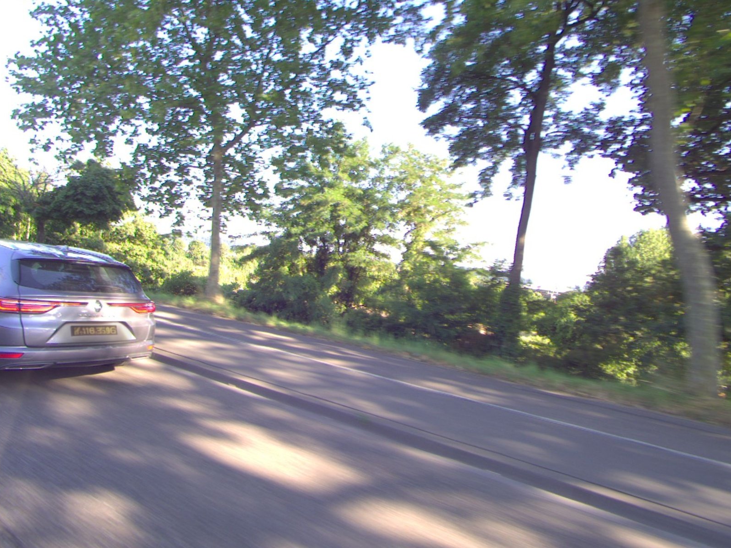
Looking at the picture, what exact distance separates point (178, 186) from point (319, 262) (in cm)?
1816

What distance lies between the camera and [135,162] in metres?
13.8

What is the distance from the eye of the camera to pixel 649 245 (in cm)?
3732

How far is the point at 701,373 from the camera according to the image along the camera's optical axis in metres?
6.22

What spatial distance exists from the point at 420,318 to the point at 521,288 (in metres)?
3.38

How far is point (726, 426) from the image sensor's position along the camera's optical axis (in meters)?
5.61

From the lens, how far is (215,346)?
7.37 metres

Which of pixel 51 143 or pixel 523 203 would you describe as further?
pixel 523 203

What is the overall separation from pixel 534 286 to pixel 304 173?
9358 millimetres

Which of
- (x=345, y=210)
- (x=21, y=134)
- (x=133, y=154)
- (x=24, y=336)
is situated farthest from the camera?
(x=345, y=210)

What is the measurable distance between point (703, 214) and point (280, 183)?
18959 millimetres

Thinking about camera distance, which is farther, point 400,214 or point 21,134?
point 400,214

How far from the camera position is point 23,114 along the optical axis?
34.5 feet

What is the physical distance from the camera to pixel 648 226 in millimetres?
43868

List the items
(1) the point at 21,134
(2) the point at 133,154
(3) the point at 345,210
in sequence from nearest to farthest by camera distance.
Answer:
(1) the point at 21,134 → (2) the point at 133,154 → (3) the point at 345,210

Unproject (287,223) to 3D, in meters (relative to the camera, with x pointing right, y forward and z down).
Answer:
(-4.85, 27.99, -2.98)

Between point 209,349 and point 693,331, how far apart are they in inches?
282

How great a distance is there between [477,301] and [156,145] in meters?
11.2

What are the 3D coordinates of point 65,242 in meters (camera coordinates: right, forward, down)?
(-23.95, 35.77, -2.42)

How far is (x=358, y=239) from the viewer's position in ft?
106

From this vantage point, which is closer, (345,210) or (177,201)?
(177,201)

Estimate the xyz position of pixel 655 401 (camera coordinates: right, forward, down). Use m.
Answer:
(3.93, 6.11, 1.67)

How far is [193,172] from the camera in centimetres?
1453
